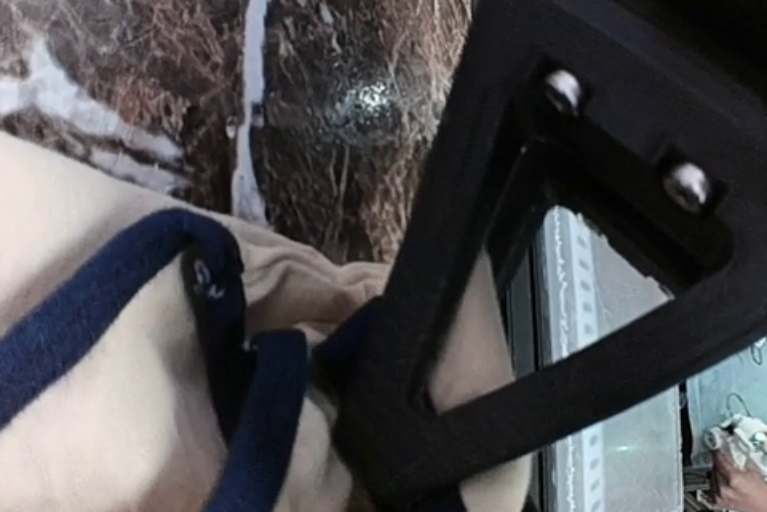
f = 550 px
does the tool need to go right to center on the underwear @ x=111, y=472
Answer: No.
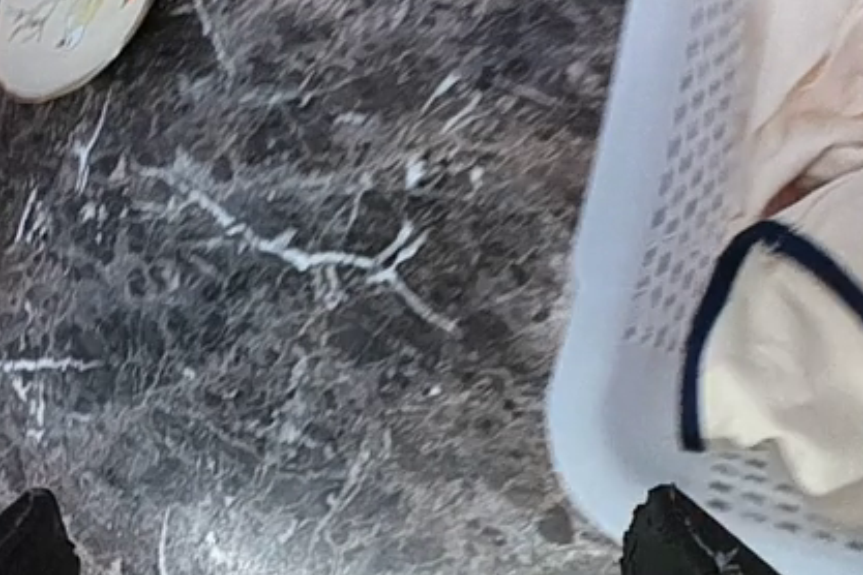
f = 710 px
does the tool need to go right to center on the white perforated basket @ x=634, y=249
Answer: Yes.
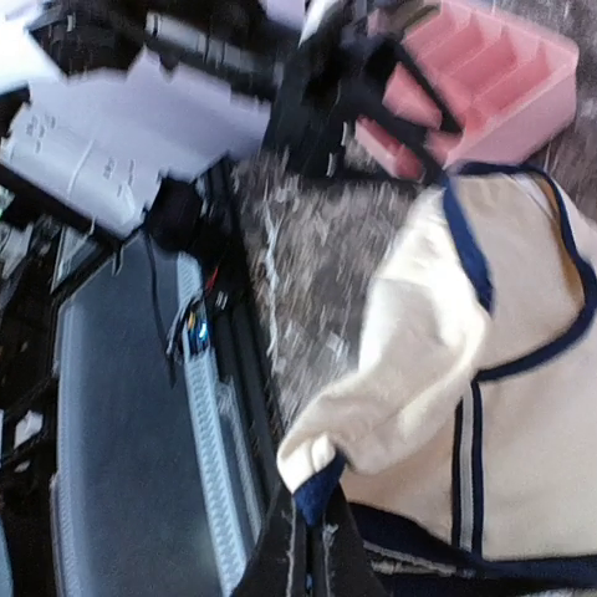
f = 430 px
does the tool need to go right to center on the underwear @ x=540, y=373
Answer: Yes.
